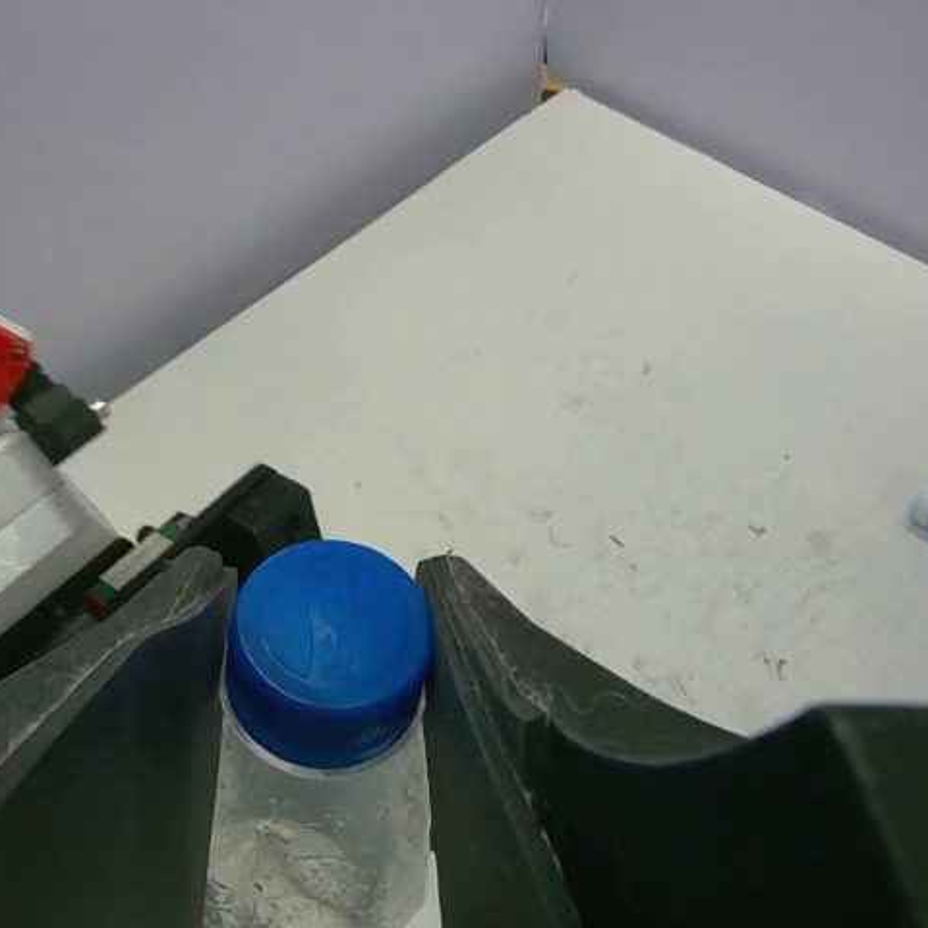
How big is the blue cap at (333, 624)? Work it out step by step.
Real size ≈ 3.1 cm
Edges: (313, 768), (345, 542)
Size in the image = √((345 − 313)² + (768 − 542)²) = 228 px
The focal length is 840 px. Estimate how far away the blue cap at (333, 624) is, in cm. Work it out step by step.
Depth = focal length × real size / size in the image = 840 × 3.1 / 228 = 11.4 cm
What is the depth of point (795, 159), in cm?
70.7
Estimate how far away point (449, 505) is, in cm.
62.7
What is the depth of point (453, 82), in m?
0.824
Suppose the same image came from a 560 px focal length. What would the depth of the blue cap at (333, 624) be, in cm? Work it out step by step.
Depth = focal length × real size / size in the image = 560 × 3.1 / 228 = 7.6 cm
